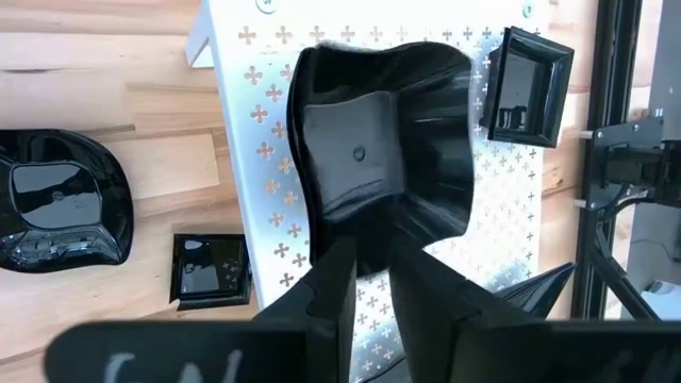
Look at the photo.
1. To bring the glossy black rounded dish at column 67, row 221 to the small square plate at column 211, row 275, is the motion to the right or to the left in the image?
right
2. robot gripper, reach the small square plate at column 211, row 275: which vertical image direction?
down
